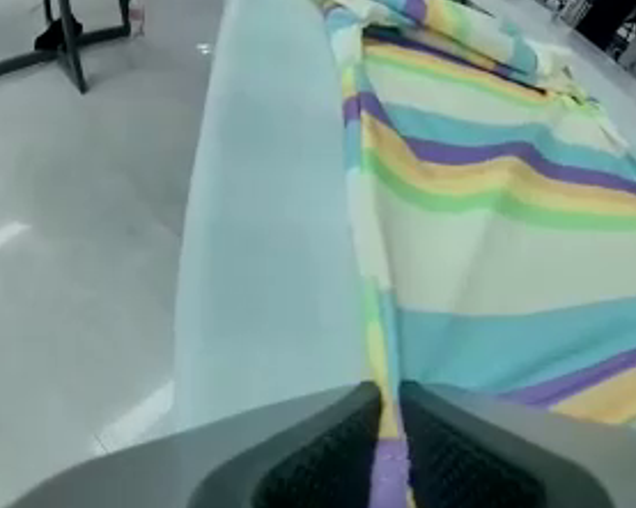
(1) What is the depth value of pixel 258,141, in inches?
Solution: Approximately 6.8 in.
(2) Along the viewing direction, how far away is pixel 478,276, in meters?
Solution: 0.157 m.
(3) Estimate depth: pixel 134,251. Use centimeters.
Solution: 83.8 cm, roughly.
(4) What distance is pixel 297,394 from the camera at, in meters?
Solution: 0.115 m from the camera.
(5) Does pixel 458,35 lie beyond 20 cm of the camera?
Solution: yes
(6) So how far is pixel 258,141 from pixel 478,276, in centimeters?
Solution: Just about 13.1 cm.
